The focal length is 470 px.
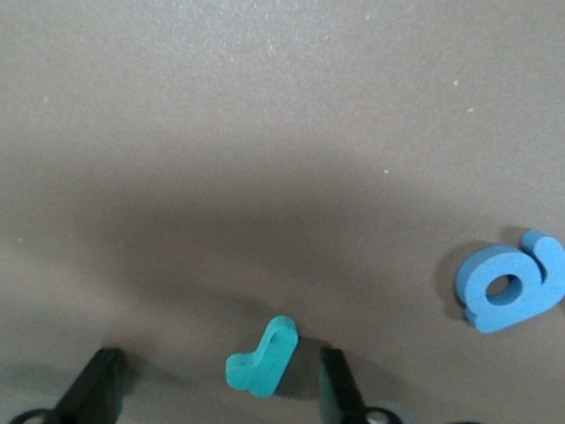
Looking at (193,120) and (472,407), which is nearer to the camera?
(193,120)

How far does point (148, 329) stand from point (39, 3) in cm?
10.2

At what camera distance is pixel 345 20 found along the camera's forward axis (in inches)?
5.18

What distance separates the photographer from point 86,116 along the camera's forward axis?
5.16 inches

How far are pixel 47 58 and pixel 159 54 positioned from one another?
3.2 centimetres

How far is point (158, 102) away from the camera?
0.132 metres

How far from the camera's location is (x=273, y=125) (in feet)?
0.448

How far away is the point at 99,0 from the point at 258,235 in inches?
3.18

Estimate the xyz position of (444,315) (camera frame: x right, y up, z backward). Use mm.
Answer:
(51, -33, -155)

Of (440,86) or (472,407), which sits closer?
(440,86)

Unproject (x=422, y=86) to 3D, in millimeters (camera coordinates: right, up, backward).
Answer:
(40, 36, -138)

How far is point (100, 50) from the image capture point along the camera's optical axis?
12.7 cm

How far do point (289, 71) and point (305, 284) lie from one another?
0.065 m

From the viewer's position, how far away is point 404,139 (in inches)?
5.55

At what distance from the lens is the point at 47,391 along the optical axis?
15.0cm

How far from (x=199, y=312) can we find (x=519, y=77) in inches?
4.68

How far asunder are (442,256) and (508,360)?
0.143 ft

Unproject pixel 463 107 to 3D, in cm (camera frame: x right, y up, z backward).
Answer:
(5.3, 3.1, -14.0)

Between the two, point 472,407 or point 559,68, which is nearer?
point 559,68

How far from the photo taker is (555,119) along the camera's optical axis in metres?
0.144

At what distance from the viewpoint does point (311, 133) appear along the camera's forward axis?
0.138m
